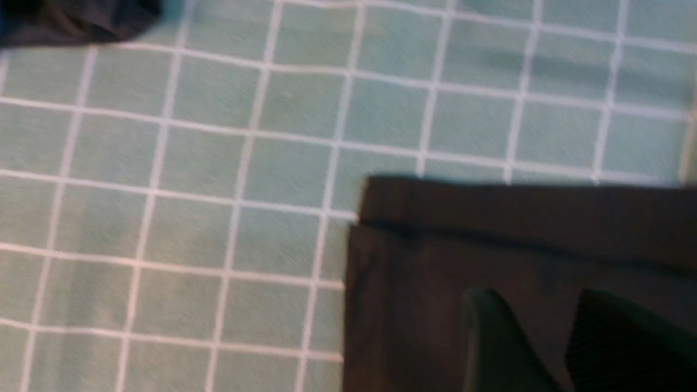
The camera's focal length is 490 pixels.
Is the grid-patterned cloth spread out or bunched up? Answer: Spread out mostly flat
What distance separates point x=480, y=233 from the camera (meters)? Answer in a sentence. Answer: Point x=480, y=233 sits about 0.262 metres away.
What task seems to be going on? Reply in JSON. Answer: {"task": "handling dark fabric on a checked cloth"}
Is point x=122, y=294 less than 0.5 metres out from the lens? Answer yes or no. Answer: yes
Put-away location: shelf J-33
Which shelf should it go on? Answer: It should go on shelf J-33.
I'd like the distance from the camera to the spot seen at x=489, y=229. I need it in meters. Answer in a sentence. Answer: The depth is 0.262 metres.
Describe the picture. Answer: A blurry close-up shows dark brownish-black fabric lying on a grey-green cloth with a pale grid pattern, with dark gripper tips at the bottom and another dark item at the top left.
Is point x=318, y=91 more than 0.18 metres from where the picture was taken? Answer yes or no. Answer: yes
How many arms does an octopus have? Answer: An octopus has eight arms.
